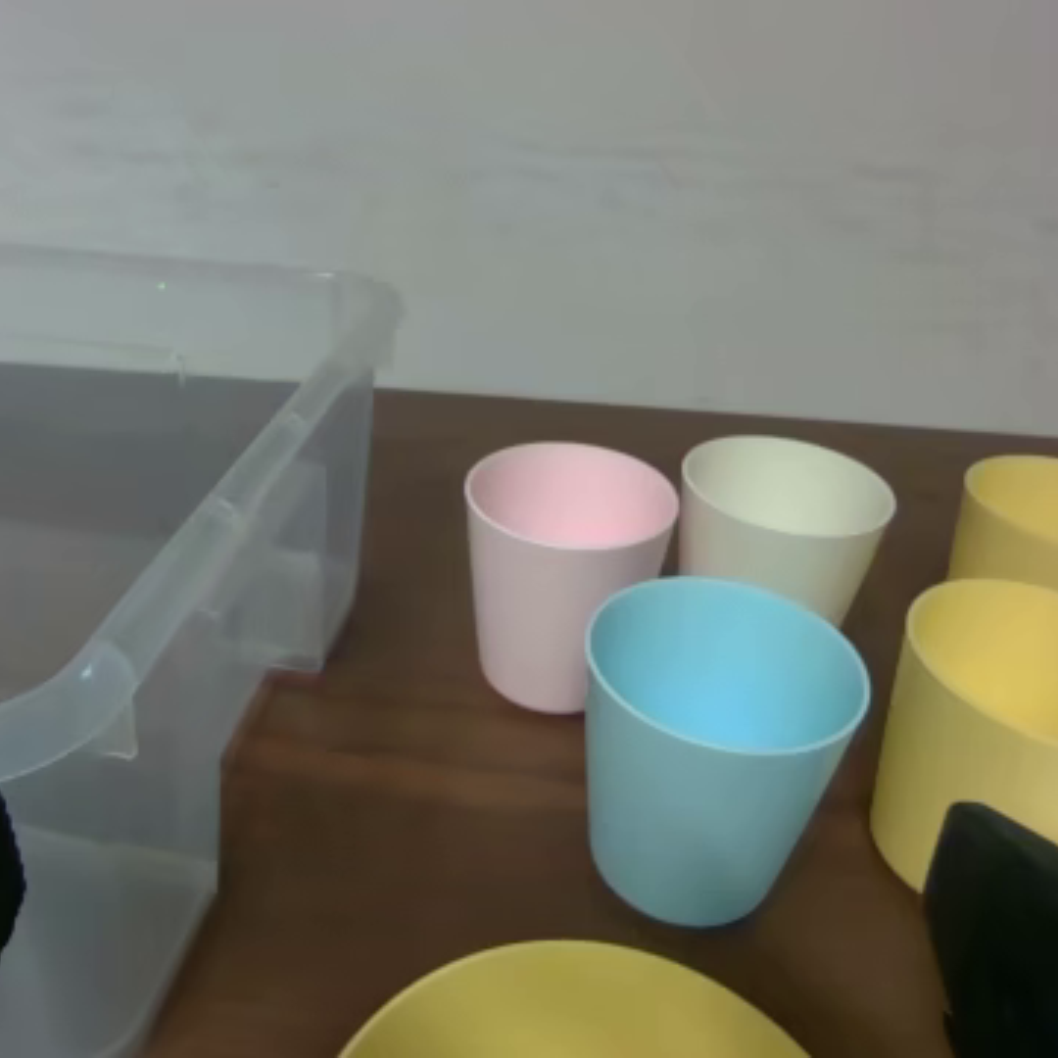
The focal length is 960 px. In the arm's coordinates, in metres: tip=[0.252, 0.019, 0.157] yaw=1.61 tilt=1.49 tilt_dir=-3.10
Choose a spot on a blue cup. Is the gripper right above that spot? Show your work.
Blue cup: at (733, 689)
Spot straight below the gripper: below the image
Error right in the image ≈ 0.087 m
Error up in the image ≈ 0.177 m
Image right, in the arm's axes = (cos(yaw), sin(yaw)) = (cos(1.61), sin(1.61)) = (-0.039, 0.999)
Image up, in the arm's axes = (-sin(yaw), cos(yaw)) = (-0.999, -0.039)
Move = error right × image right + error up × image up = 0.087 × (-0.039, 0.999) + 0.177 × (-0.999, -0.039) = (-0.180, 0.080) m
Goal = tip + move = (0.252, 0.019) + (-0.180, 0.080) = (0.072, 0.099) m
Distance to move = √((-0.180)² + 0.080²) = 0.197 m
Lined up (within 0.02 m)? 0.197 ≥ 0.02, so no
